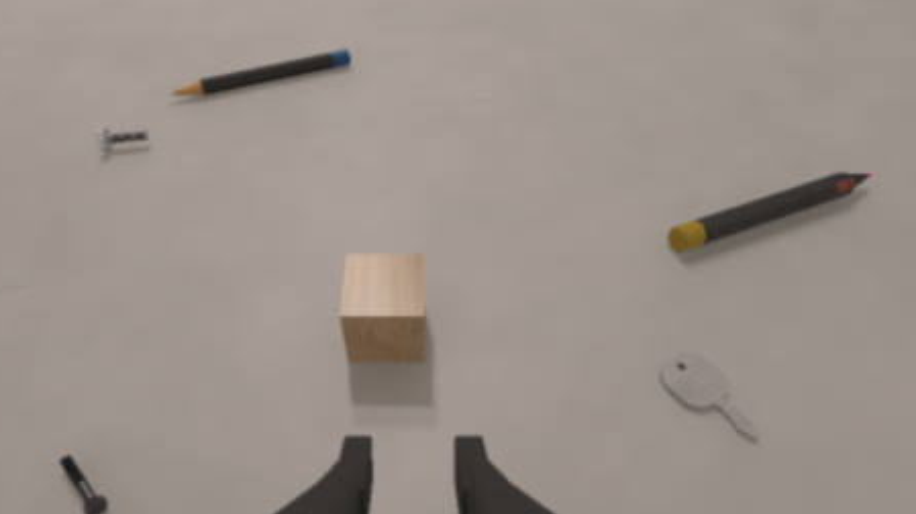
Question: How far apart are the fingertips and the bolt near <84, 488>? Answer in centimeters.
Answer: 15.5 cm

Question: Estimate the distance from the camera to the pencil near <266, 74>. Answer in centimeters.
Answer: 40.6 cm

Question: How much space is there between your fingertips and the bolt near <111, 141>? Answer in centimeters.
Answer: 32.6 cm

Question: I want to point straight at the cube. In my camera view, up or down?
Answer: Up

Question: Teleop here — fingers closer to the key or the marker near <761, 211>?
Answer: The key

